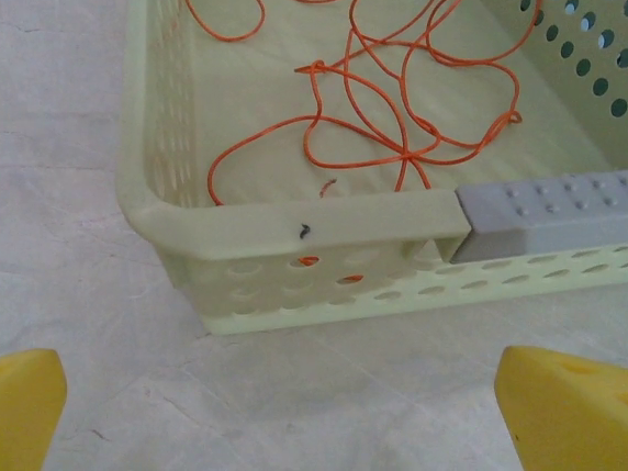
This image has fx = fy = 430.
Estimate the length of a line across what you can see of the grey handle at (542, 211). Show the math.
Real size ≈ 1.5 cm
Edges: (539, 180), (547, 252)
Size in the image = √((547 - 539)² + (252 - 180)²) = 72 px
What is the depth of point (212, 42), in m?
0.242
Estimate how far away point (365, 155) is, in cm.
19.8
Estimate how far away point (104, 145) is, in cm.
19.9
